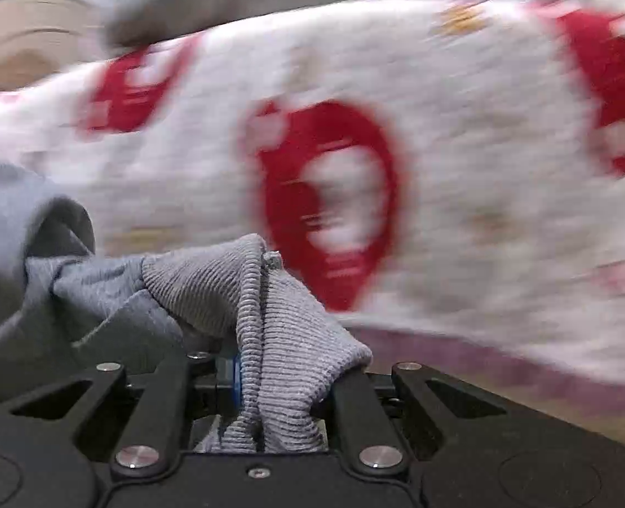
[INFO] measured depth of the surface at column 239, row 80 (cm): 43.9
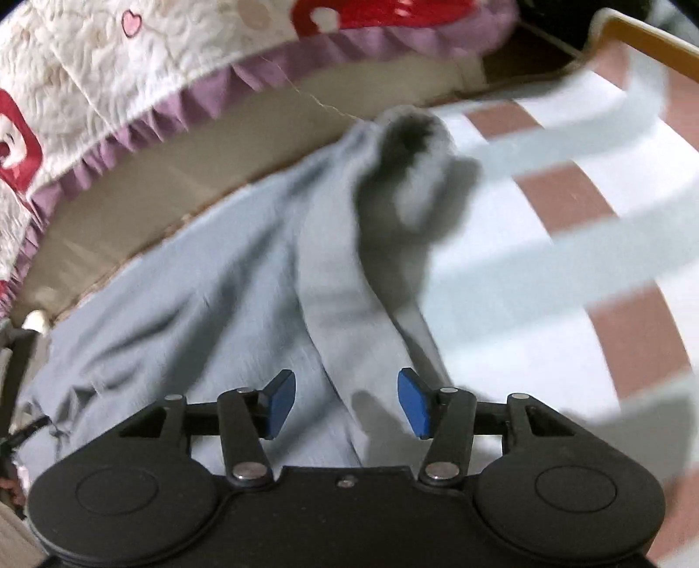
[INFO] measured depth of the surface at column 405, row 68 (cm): 29.8
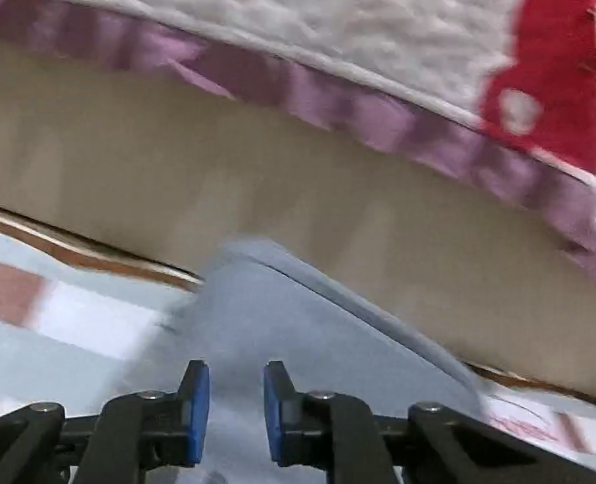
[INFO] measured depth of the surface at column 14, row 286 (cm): 33.8
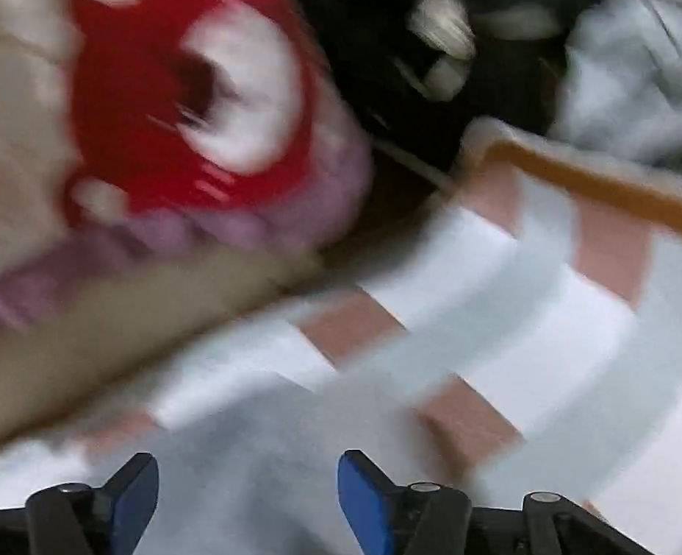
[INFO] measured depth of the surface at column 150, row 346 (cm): 41.8
